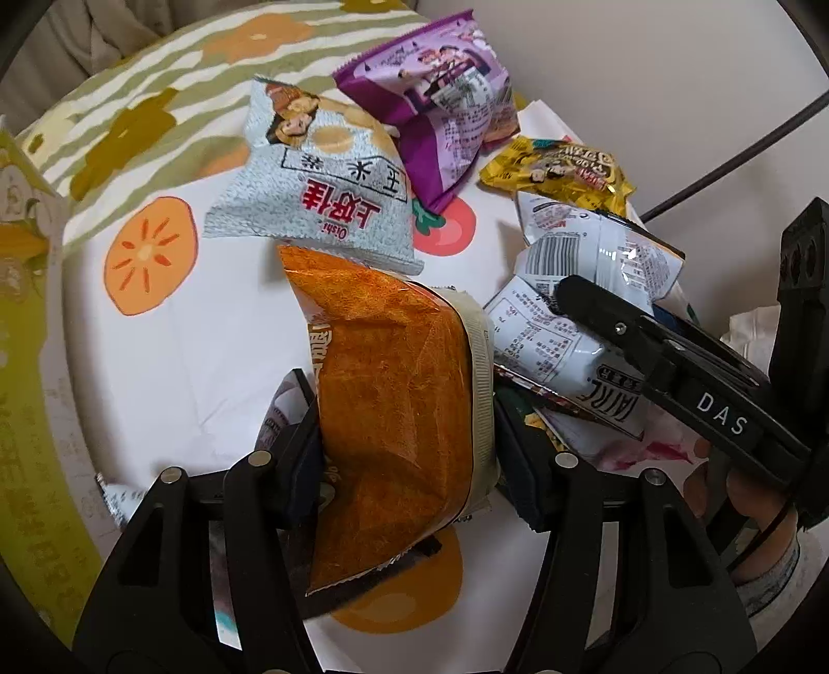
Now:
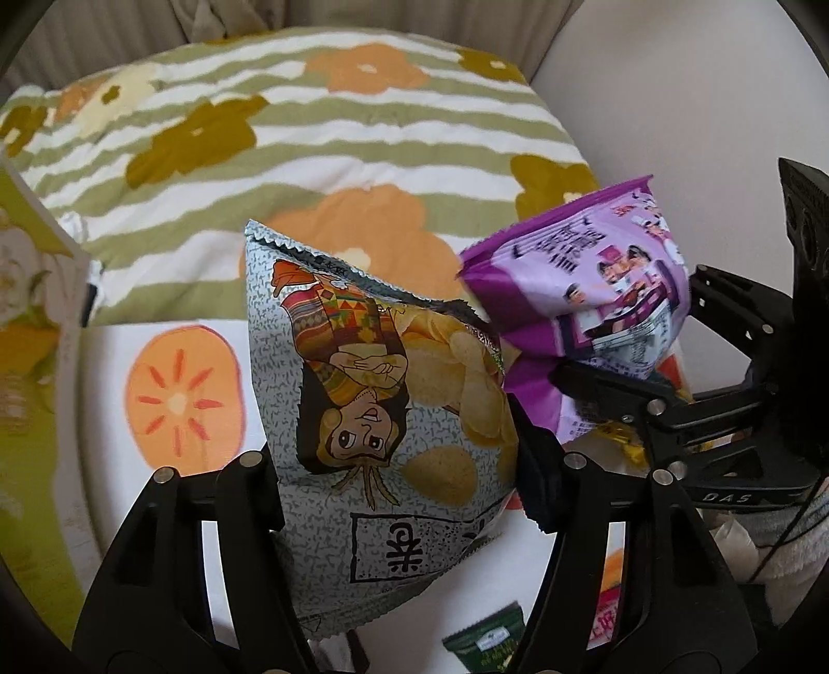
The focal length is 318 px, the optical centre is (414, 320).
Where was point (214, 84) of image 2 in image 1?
[125, 97]
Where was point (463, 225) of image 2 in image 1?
hidden
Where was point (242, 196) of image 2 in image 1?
[175, 159]
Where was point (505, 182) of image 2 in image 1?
hidden
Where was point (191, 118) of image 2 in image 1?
[114, 128]
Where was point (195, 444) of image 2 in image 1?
[159, 272]
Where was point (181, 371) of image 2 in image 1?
[146, 232]
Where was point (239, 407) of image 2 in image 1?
[193, 231]
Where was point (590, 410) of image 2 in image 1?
moved
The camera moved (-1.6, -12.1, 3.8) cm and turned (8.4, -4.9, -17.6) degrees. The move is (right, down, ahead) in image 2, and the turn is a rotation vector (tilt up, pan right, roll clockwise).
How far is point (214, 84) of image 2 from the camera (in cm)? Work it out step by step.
In image 1: (125, 97)
Lens distortion: too large to triangulate
Depth ≈ 46.9 cm
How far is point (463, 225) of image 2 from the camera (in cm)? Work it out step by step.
In image 1: hidden, so can't triangulate
Depth ≈ 46.8 cm
